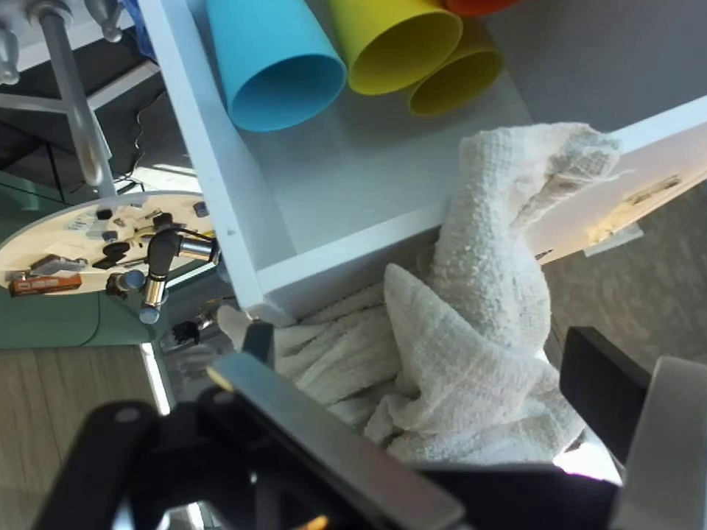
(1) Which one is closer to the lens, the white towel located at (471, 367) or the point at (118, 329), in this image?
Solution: The white towel located at (471, 367)
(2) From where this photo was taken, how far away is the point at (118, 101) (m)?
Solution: Around 2.31 m
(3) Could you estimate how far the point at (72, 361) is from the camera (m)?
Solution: Around 2.82 m
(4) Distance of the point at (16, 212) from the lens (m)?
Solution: Around 2.21 m
